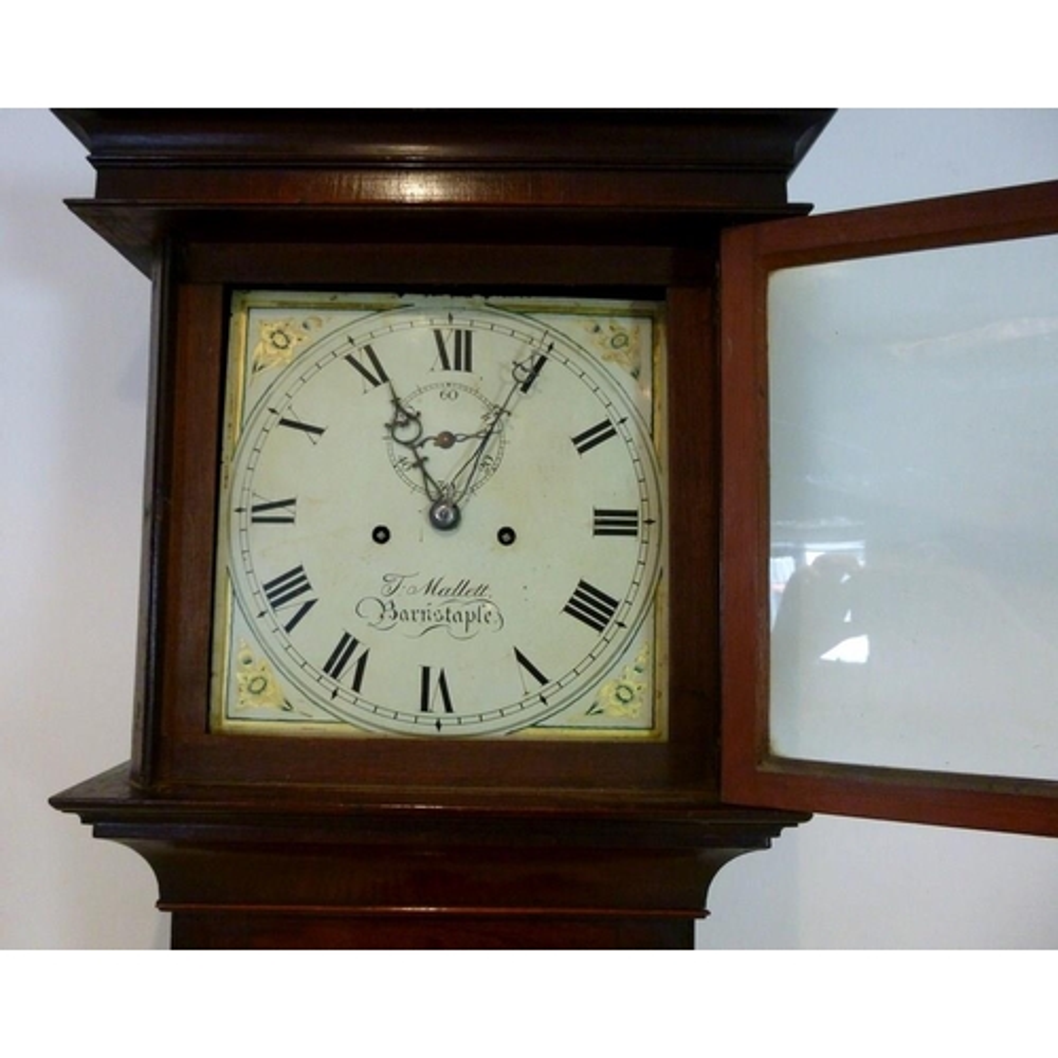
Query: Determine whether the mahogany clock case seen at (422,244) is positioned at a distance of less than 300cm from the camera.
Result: Yes
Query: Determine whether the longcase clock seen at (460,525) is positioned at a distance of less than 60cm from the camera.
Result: No
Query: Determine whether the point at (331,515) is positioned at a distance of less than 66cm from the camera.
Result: No
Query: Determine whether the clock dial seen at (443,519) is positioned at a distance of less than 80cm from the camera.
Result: No
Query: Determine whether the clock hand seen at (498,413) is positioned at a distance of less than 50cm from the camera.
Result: No
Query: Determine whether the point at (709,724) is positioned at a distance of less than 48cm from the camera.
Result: No
